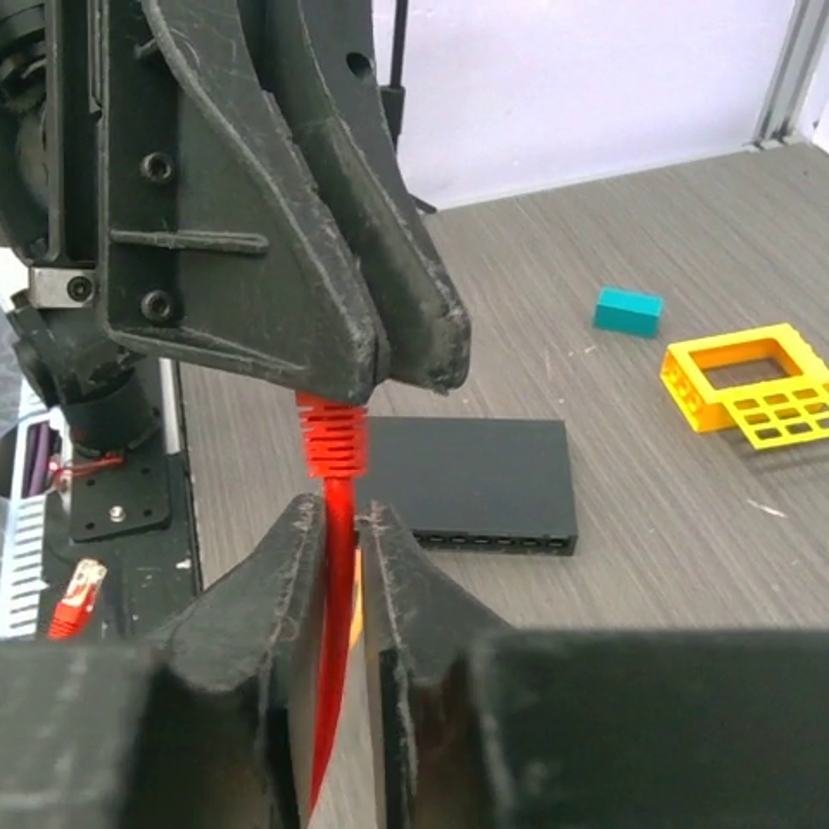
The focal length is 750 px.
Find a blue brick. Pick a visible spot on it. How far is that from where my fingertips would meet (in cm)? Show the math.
Where the fingertips would meet: pixel (340, 515), depth ≈ 14.9 cm
Blue brick: pixel (626, 311), depth ≈ 60.4 cm
Forward = object depth − fingertip depth = 60.4 − 14.9 = 45.5 cm
Right of the fingertips ≈ 22.2 cm
Down from the fingertips ≈ -10.9 cm
Distance = √(forward² + right² + down²) = √(45.5² + 22.2² + (-10.9)²) = 51.8 cm
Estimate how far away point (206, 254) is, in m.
0.154
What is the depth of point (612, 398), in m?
0.570
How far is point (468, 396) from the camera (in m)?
0.585
